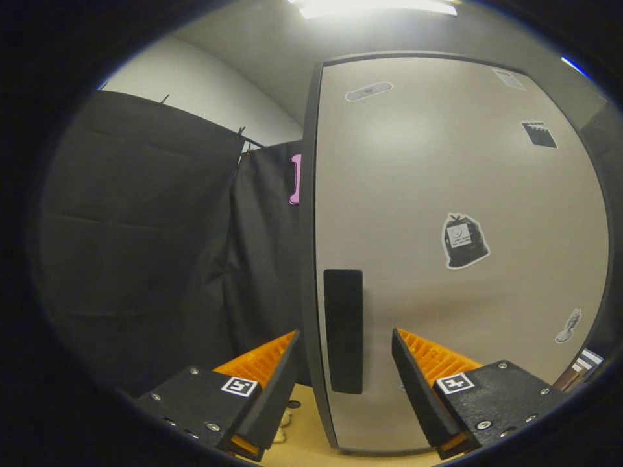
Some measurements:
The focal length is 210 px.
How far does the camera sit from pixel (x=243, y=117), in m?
1.727 m
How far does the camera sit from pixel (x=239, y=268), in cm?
110.3 cm
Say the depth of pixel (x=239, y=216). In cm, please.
119.0 cm
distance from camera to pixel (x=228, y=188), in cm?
129.8 cm
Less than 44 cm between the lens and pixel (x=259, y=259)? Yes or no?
no
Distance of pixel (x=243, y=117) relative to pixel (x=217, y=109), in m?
0.372 m
